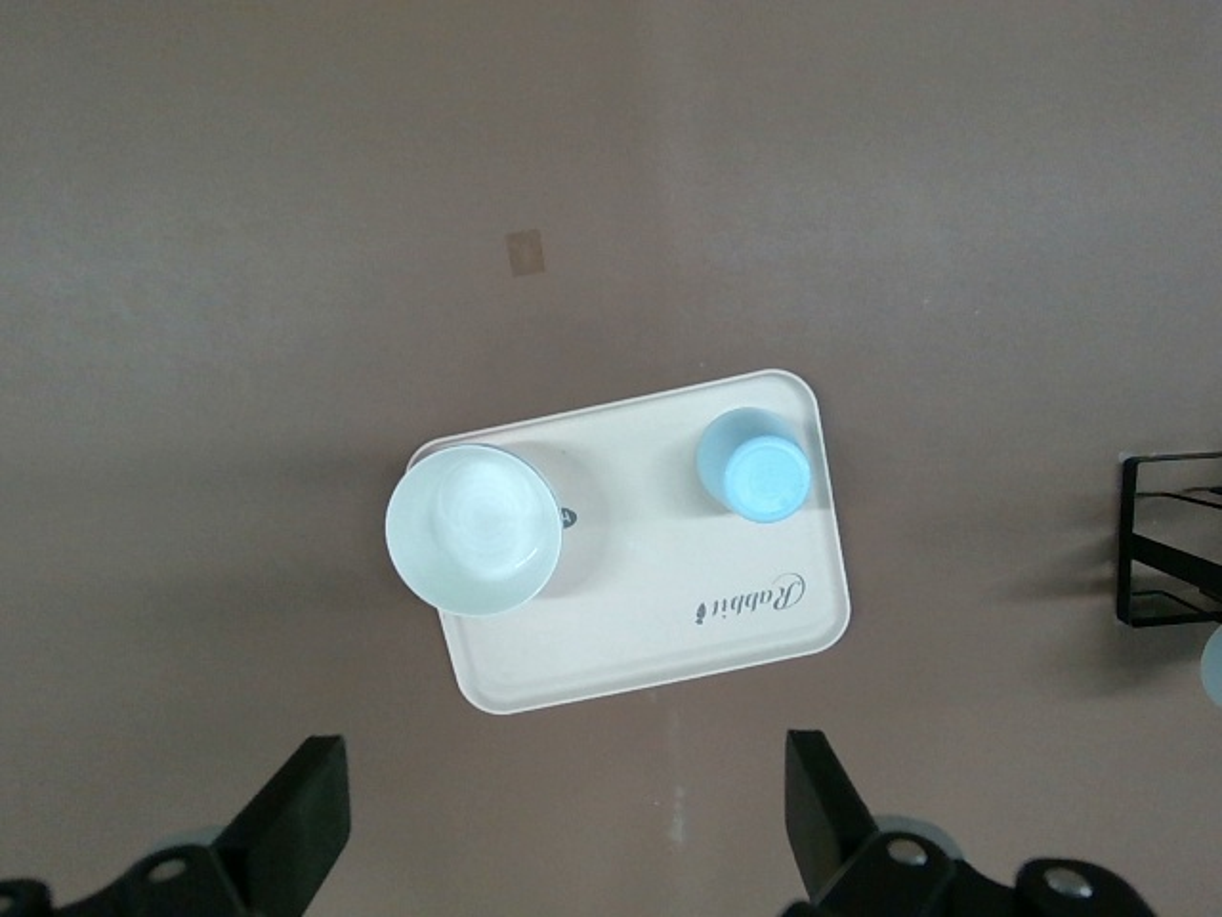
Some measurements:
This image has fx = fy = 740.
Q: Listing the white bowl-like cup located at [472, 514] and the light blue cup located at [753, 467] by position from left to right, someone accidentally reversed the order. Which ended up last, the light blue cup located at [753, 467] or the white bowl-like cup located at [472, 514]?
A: the white bowl-like cup
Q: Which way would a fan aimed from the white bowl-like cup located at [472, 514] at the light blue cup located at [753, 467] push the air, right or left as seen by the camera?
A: right
